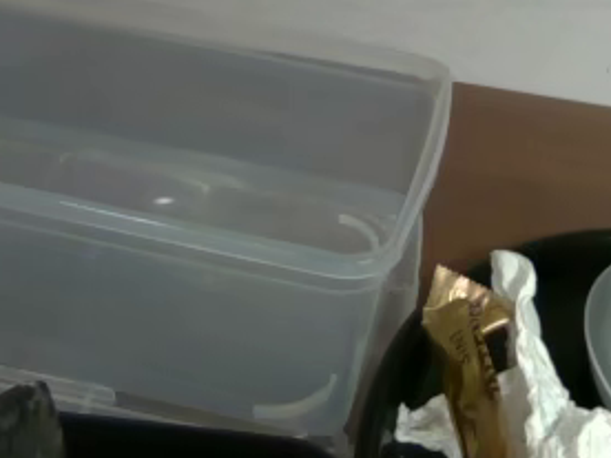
deeper of the surface at (572, 18) and the surface at (180, 319):
The surface at (572, 18).
estimated depth of the surface at (122, 240):
266 mm.
estimated depth of the surface at (368, 74):
400 mm.
depth reading for the surface at (277, 324):
278 mm.
the surface at (213, 410) observed depth:
310 mm.
real distance the surface at (122, 240) to the surface at (213, 410):
87 mm.
the surface at (541, 89) z distance from camera:
598 mm.
